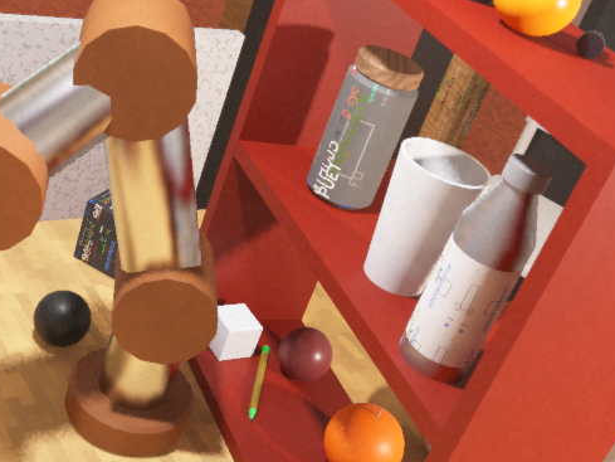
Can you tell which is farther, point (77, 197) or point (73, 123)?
point (77, 197)

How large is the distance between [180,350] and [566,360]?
33.4cm

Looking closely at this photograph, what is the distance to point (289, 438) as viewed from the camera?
0.92 metres

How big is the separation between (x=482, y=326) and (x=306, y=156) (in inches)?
12.86

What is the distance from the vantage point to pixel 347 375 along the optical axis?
3.496ft

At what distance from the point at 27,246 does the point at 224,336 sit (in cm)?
26.9

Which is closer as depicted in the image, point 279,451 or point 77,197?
point 279,451

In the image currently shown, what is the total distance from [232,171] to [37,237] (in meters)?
0.29

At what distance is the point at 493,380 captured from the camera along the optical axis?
0.59 metres

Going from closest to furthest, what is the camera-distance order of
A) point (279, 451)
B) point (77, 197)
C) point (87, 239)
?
point (279, 451) < point (87, 239) < point (77, 197)

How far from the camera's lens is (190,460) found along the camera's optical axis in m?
0.87

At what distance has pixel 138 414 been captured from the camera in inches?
33.44

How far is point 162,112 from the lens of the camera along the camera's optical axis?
685mm

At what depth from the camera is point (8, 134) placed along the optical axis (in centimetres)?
63.6

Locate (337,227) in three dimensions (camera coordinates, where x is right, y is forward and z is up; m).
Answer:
(0.026, 0.829, 0.003)

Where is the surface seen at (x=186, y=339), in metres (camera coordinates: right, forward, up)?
(-0.102, 0.798, -0.092)

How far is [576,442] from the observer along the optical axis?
683 mm
